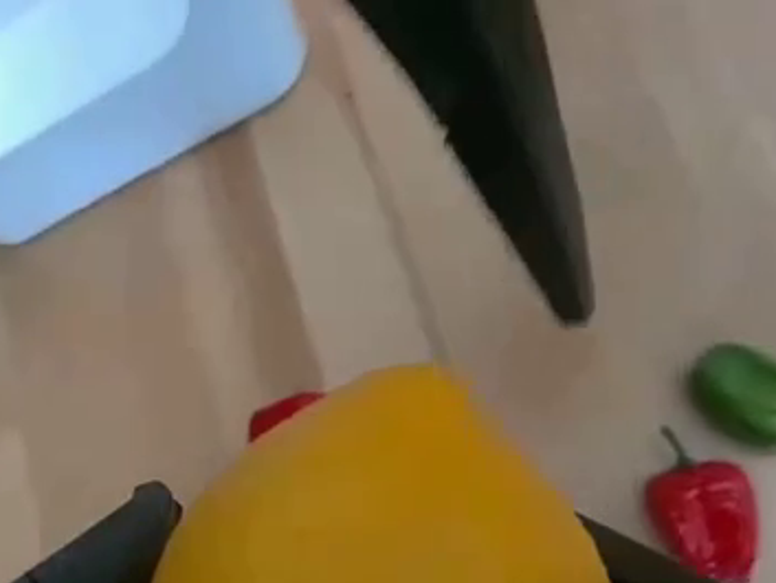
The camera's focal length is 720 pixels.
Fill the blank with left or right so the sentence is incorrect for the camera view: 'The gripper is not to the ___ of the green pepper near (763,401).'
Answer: left
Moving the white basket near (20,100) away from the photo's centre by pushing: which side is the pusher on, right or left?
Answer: right
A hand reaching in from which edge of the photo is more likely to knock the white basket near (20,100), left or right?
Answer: left
